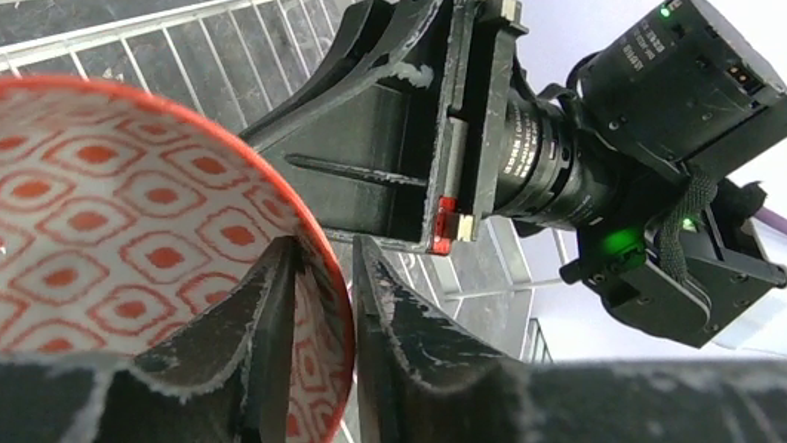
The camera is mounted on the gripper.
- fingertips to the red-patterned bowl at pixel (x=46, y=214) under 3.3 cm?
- no
